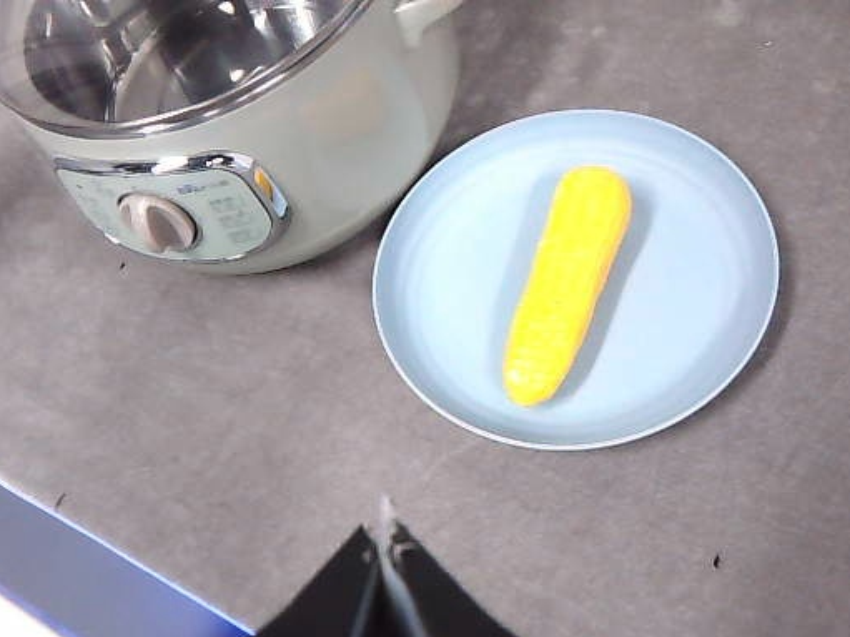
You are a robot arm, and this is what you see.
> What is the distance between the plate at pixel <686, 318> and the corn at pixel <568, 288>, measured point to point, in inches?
Around 2.6 inches
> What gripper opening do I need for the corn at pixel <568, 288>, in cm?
Around 3.5 centimetres
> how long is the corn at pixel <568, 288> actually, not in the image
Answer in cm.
Around 12.9 centimetres
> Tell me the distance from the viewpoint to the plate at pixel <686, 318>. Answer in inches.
Around 14.9 inches
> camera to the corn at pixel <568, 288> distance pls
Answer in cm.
Around 36.3 centimetres
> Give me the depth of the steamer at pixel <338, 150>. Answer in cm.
Around 37.6 centimetres
